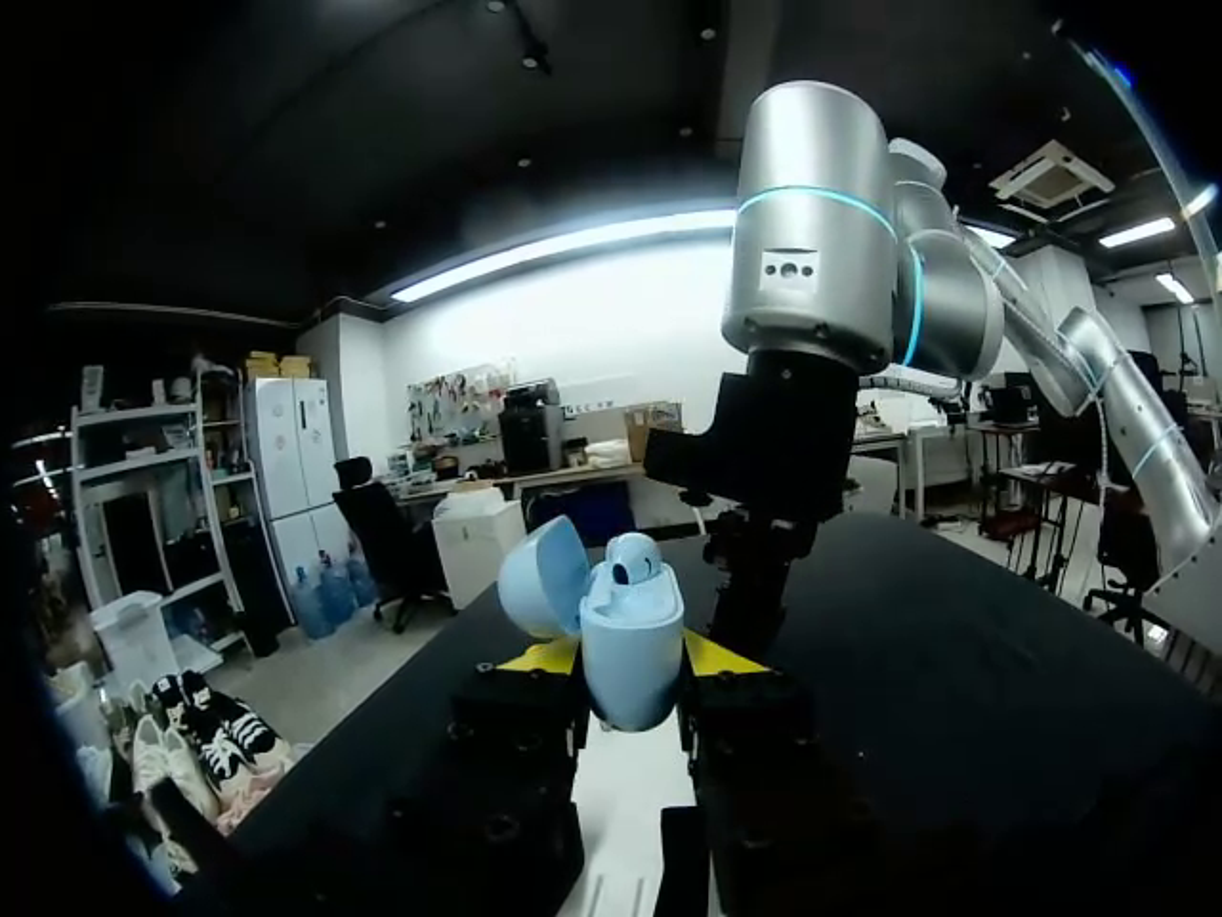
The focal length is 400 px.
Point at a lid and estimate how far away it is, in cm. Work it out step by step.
Pixel: (545, 572)
Edge pixels: (525, 540), (571, 632)
Span in the image = √((571 - 525)² + (632 - 540)²) = 103 px
Actual span ≈ 2.7 cm
Depth = focal length × actual span / span in the image = 400 × 2.7 / 103 = 10.5 cm
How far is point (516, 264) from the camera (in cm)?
304.7
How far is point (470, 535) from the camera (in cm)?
213.6
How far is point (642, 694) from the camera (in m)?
0.09
